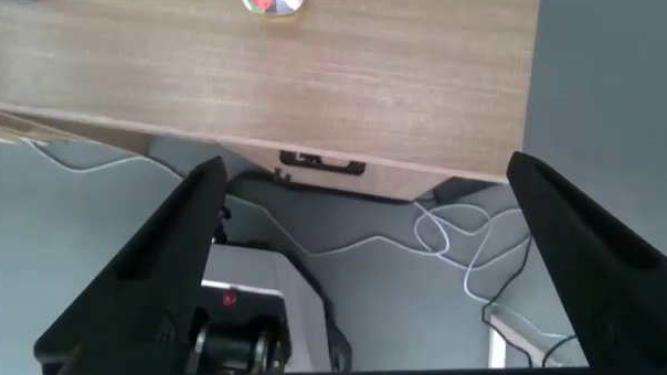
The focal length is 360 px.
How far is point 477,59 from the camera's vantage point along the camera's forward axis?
0.332 m

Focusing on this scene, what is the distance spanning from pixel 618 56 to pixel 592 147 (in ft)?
0.959

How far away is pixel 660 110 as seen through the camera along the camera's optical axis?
0.985 m

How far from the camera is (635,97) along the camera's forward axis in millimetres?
998

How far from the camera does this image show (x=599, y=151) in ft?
3.223

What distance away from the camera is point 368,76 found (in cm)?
33.8

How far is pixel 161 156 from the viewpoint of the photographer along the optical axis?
3.468 feet

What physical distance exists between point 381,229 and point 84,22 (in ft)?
2.541

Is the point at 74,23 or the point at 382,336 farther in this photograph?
the point at 382,336

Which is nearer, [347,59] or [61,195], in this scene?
[347,59]

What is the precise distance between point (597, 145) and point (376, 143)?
3.152ft

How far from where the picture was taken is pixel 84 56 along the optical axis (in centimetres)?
36.1

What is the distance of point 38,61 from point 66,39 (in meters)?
0.037

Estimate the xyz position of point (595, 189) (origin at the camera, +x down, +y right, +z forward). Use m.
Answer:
(0.004, 0.719, 0.970)

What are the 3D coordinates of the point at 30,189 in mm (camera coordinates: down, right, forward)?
(5, -909, 1076)

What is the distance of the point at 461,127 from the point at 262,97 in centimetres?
18.8

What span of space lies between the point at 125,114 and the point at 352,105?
0.223 meters

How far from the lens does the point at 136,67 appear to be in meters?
0.355

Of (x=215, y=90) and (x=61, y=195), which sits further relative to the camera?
(x=61, y=195)

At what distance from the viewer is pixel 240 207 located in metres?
1.014

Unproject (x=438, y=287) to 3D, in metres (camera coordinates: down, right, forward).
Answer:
(0.261, 0.277, 0.940)
